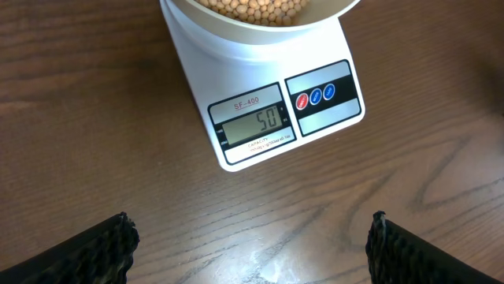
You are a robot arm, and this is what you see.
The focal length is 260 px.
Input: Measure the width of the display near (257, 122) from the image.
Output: I'd put it at 1.9 cm.
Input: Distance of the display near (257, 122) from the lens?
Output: Roughly 22.5 cm from the viewpoint.
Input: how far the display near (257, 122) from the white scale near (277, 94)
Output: They're about 3.1 cm apart.
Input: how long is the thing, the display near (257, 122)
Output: around 5.1 cm
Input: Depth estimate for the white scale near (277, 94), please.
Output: About 22.8 cm.
